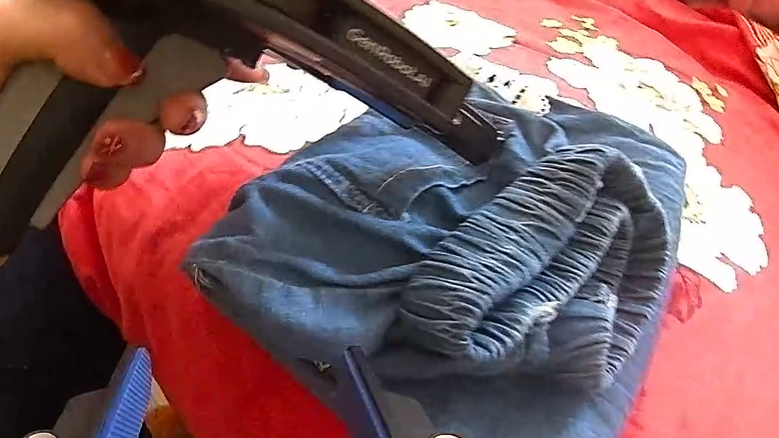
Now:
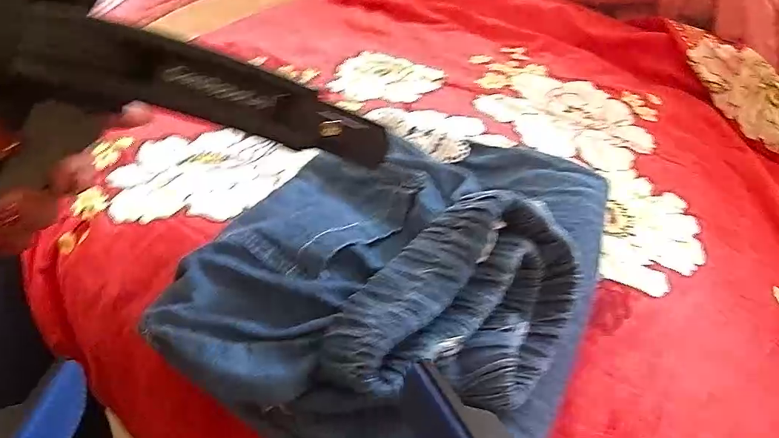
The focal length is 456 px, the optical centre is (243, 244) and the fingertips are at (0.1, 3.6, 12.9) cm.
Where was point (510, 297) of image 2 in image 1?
[601, 266]
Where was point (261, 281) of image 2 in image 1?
[333, 217]
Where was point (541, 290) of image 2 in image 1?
[628, 263]
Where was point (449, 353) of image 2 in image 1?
[545, 320]
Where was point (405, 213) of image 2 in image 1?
[491, 160]
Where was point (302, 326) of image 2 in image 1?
[380, 273]
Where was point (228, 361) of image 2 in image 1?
[291, 307]
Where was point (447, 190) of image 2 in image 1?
[537, 141]
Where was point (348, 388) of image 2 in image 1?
[433, 350]
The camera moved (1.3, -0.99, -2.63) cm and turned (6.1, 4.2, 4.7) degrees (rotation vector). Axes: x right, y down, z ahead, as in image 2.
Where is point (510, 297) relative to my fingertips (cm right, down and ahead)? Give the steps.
Match in image 1: (601, 266)
Lens distortion: too large to triangulate
Estimated depth ≈ 17.0 cm
Right of the camera ≈ 11.4 cm
Down from the camera ≈ 2.3 cm
From the fingertips = (right, down, depth) − fingertips = (11.4, 2.3, 17.0) − (0.1, 3.6, 12.9) = (11.3, -1.3, 4.1) cm
Between the fingers? no
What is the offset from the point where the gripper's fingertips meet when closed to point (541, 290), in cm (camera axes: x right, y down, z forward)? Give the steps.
Match in image 1: (628, 263)
Lens distortion: too large to triangulate
Estimated depth ≈ 16.9 cm
Right of the camera ≈ 13.1 cm
Down from the camera ≈ 2.0 cm
From the fingertips = (right, down, depth) − fingertips = (13.1, 2.0, 16.9) − (0.1, 3.6, 12.9) = (13.0, -1.6, 4.0) cm
Between the fingers? no
